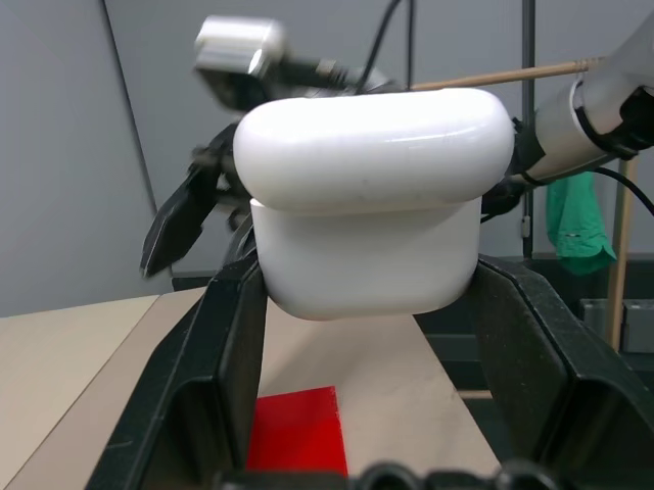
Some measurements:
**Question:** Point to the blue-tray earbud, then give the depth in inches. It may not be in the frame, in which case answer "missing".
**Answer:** missing

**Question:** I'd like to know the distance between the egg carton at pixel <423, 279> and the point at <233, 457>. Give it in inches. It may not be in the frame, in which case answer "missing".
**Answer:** missing

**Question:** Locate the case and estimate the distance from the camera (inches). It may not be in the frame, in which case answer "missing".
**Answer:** <373, 193>, 2.8 inches

